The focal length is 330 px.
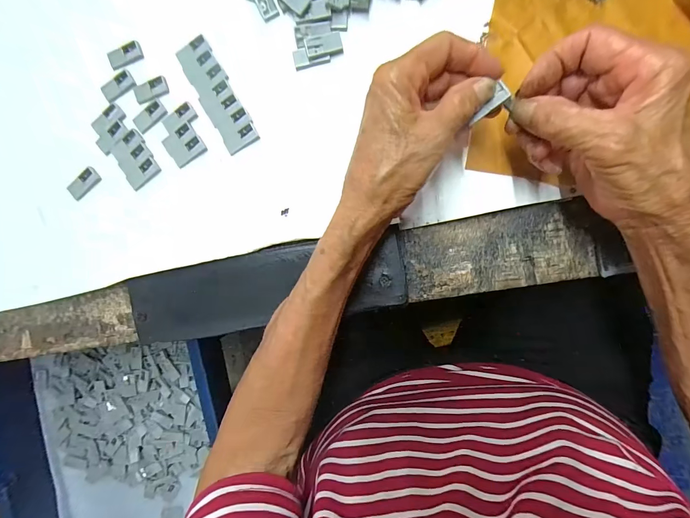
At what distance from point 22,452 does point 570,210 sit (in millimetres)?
697

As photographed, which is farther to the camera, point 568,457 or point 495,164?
point 495,164

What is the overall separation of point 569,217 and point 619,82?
0.329 feet

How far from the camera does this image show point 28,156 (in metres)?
0.365

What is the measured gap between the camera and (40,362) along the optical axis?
1.514 feet

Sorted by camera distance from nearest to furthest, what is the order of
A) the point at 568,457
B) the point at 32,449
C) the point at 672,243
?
the point at 672,243, the point at 568,457, the point at 32,449

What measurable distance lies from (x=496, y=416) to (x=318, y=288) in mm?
169

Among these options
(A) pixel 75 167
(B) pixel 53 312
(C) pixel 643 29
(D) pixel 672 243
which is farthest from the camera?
(A) pixel 75 167

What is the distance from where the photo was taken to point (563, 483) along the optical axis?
0.624 ft

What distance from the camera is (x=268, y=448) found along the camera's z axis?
0.219m

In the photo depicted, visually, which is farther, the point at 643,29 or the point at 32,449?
the point at 32,449

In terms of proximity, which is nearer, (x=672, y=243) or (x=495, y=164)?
(x=672, y=243)

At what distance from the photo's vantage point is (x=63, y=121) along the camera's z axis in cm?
40.8

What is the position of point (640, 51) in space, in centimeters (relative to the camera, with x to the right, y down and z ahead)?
(14.4, -10.1, 16.3)

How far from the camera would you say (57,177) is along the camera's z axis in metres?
0.395

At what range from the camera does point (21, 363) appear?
445 mm

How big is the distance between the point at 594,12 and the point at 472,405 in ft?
1.006

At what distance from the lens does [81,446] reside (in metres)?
0.471

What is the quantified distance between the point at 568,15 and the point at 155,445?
621 millimetres

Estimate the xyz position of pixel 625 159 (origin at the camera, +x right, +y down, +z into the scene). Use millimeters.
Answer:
(135, -48, 160)

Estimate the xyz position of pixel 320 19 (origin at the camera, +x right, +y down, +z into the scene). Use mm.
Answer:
(-18, -180, 253)

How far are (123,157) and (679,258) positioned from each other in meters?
0.382

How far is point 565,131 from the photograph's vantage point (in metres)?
0.173
